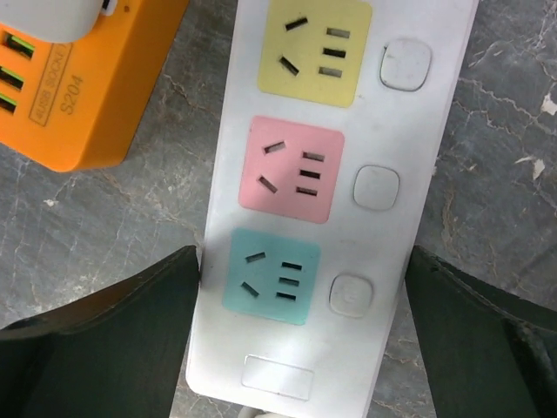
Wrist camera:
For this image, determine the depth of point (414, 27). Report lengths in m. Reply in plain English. The camera is 0.118 meters from point (414, 27).
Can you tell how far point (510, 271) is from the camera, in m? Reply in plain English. Somewhere near 0.158 meters.
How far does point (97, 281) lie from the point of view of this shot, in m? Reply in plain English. 0.195 meters, roughly.
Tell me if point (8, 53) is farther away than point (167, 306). Yes.
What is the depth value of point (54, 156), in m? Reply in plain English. About 0.149 meters from the camera.
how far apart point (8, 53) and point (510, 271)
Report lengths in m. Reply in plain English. Somewhere around 0.217 meters.
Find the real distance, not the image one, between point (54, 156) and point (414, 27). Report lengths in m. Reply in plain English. Around 0.138 meters.
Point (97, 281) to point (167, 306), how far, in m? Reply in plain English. Around 0.099 meters, point to point.
